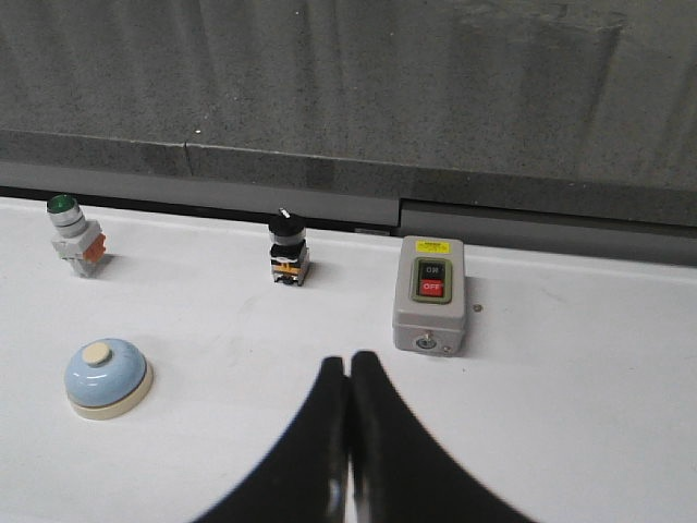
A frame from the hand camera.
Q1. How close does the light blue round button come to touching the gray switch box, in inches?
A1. 8

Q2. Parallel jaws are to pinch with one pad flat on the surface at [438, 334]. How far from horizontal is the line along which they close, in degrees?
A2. 1

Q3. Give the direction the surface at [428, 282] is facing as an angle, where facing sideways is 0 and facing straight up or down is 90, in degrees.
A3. 86

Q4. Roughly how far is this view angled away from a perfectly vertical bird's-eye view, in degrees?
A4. 49

